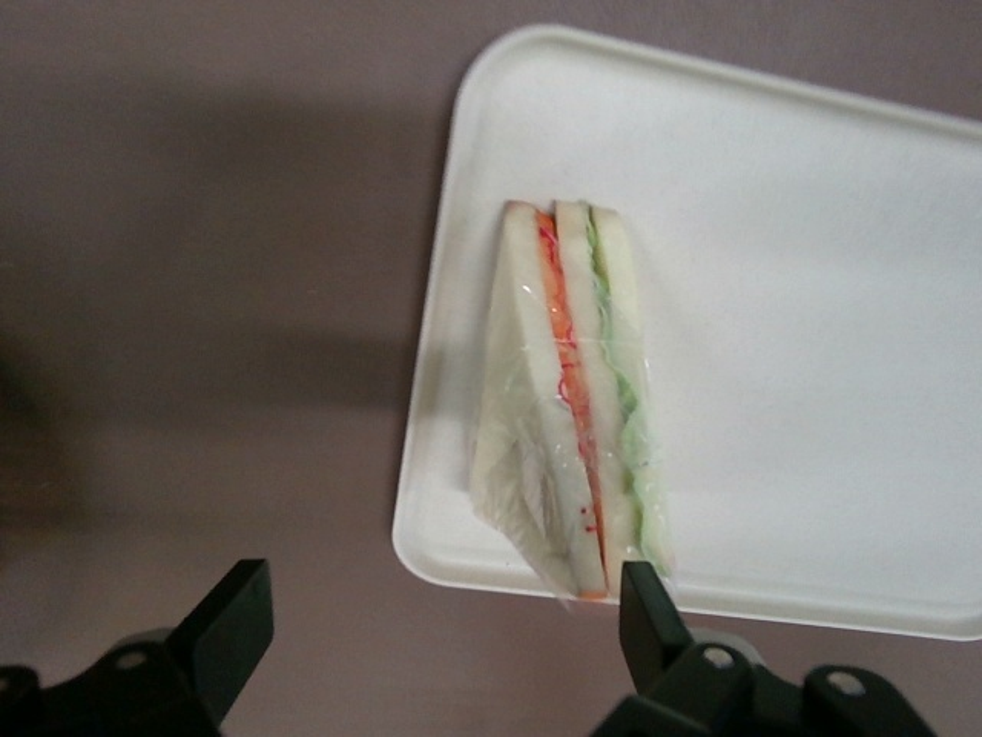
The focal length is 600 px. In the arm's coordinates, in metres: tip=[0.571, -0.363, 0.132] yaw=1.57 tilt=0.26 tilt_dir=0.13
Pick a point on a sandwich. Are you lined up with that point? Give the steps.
Sandwich: pixel (568, 415)
Going straight down, the gripper lands at: (457, 377)
Gap right in the image ≈ 0.040 m
Gap up in the image ≈ 0.018 m (measured parallel to the ground, though from here the point appears below the landing spot)
Image right, in the arm's axes = (cos(yaw), sin(yaw)) = (cos(1.57), sin(1.57)) = (0.001, 1.000)
Image up, in the arm's axes = (-sin(yaw), cos(yaw)) = (-1.000, 0.001)
Move = gap right × image right + gap up × image up = 0.040 × (0.001, 1.000) + 0.018 × (-1.000, 0.001) = (-0.018, 0.040) m
Target = tip + move = (0.571, -0.363) + (-0.018, 0.040) = (0.553, -0.323) m
Length of the move = √((-0.018)² + 0.040²) = 0.044 m
Lined up (within 0.02 m)? 0.044 ≥ 0.02, so no
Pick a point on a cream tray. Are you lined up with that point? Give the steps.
Cream tray: pixel (798, 307)
Going straight down, the gripper lands at: (457, 377)
Gap right in the image ≈ 0.157 m
Gap up in the image ≈ 0.031 m
Image right, in the arm's axes = (cos(yaw), sin(yaw)) = (cos(1.57), sin(1.57)) = (0.001, 1.000)
Image up, in the arm's axes = (-sin(yaw), cos(yaw)) = (-1.000, 0.001)
Move = gap right × image right + gap up × image up = 0.157 × (0.001, 1.000) + 0.031 × (-1.000, 0.001) = (-0.031, 0.157) m
Target = tip + move = (0.571, -0.363) + (-0.031, 0.157) = (0.540, -0.206) m
Length of the move = √((-0.031)² + 0.157²) = 0.160 m
Lined up (within 0.02 m)? 0.160 ≥ 0.02, so no
